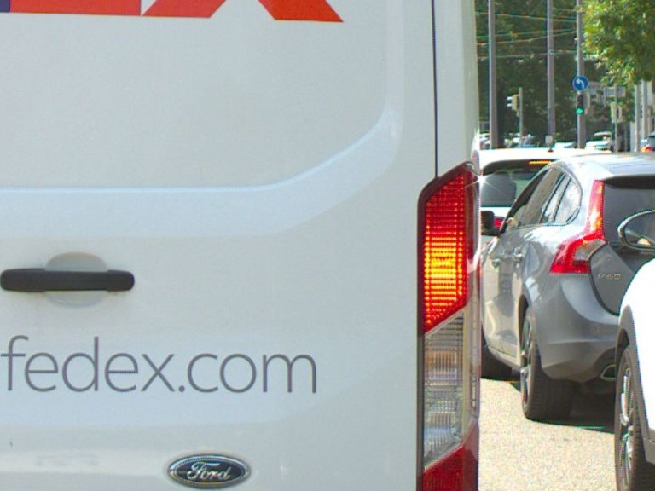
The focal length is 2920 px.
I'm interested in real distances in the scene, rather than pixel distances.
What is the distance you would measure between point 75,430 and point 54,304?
0.22 m

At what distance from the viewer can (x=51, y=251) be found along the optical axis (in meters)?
5.17

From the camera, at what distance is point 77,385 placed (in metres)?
5.14

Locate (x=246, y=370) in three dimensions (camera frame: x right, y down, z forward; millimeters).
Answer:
(-143, 220, 5185)

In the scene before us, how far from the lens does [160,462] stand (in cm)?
513

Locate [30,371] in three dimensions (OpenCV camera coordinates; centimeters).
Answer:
(-52, 22, 515)

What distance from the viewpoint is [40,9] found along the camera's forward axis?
5161mm

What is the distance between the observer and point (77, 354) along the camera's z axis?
511cm

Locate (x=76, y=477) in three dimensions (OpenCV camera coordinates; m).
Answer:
(-0.44, 0.41, 5.12)

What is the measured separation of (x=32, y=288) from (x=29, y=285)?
39 millimetres

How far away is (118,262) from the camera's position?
16.9ft

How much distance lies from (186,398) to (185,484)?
15 cm

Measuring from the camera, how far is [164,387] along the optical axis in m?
5.15

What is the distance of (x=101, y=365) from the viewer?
5.13m

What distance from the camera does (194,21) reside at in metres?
5.18
